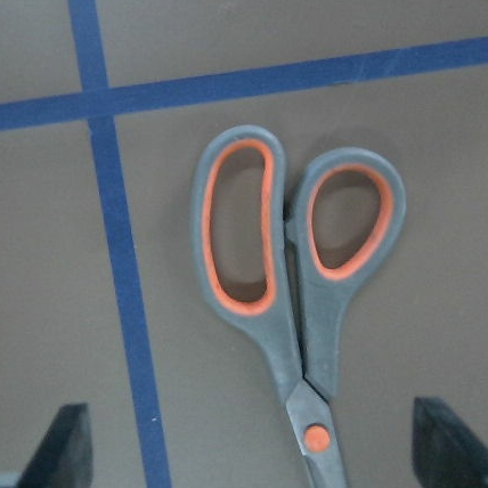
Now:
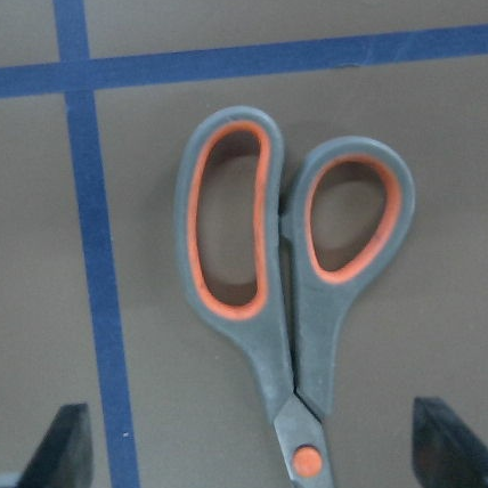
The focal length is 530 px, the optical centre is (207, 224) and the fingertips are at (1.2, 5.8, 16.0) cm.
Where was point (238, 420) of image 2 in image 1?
[255, 404]
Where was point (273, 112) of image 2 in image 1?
[275, 129]
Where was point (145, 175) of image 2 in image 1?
[162, 189]
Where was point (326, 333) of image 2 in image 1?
[330, 324]
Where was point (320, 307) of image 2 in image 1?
[324, 301]
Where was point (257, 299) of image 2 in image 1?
[266, 296]
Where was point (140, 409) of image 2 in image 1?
[167, 397]
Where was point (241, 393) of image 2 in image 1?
[256, 379]
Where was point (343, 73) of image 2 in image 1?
[337, 90]
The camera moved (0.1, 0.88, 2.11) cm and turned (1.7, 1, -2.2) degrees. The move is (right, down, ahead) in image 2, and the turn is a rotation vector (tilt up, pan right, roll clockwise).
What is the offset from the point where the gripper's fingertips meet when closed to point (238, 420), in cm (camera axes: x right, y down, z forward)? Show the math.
Match in image 1: (255, 404)
Lens distortion: small
With the camera's turn undone = (255, 404) rotated by (-1.7, -1, 2.2) degrees = (239, 423)
Parallax in y = 423 − 420 = 3 px, too small to triangulate
Depth ≈ 18.9 cm
Right of the camera = (x − centre x) × depth ÷ focal length = (238 − 207) × 18.9 ÷ 530 = 1.1 cm
Down from the camera = (y − centre y) × depth ÷ focal length = (420 − 224) × 18.9 ÷ 530 = 7.0 cm
From the fingertips = (right, down, depth) − fingertips = (1.1, 7.0, 18.9) − (1.2, 5.8, 16.0) = (-0.1, 1.2, 2.9) cm
Would the fingertips close on that exact spot? no
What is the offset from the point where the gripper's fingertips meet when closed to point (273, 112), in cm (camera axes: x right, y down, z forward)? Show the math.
Match in image 1: (275, 129)
Lens distortion: small
With the camera's turn undone = (275, 129) rotated by (-1.7, -1, 2.2) degrees = (269, 148)
Parallax in y = 148 − 112 = 36 px
Pixels from centre = 148 − 224 = -76 px
Depth = (focal length × move down − pixels from centre × move ahead) ÷ parallax = (530 × 0.88 − (-76) × 2.11) ÷ 36 = (466.4 − (-160.36)) ÷ 36 = 626.76 ÷ 36 = 17.4 cm
Right of the camera = (x − centre x) × depth ÷ focal length = (273 − 207) × 17.4 ÷ 530 = 2.2 cm
Down from the camera = (y − centre y) × depth ÷ focal length = (112 − 224) × 17.4 ÷ 530 = -3.7 cm
From the fingertips = (right, down, depth) − fingertips = (2.2, -3.7, 17.4) − (1.2, 5.8, 16.0) = (1.0, -9.5, 1.4) cm
Would the fingertips close on that exact spot? no
